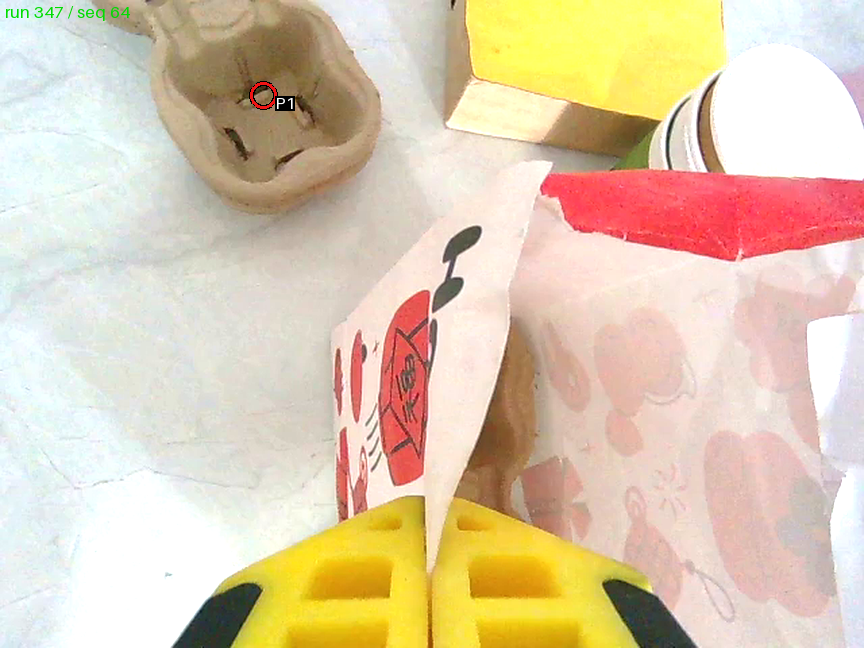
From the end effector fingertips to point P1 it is 29.5 centimeters.
